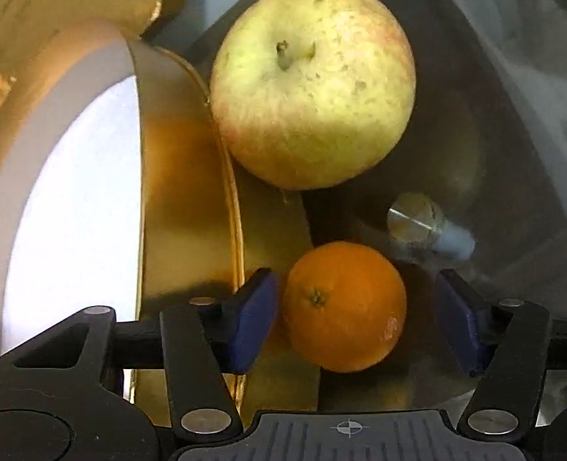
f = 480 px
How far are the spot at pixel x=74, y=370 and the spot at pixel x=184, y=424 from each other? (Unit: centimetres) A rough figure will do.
About 2 cm.

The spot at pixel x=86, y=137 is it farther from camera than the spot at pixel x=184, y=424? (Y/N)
Y.

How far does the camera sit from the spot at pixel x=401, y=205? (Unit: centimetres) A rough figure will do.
About 18 cm.

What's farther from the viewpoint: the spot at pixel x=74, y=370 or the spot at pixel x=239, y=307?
The spot at pixel x=239, y=307.

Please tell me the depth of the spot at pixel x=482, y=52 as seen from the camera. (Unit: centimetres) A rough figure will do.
About 20 cm.

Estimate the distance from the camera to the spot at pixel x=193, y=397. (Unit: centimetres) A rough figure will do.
About 7 cm.

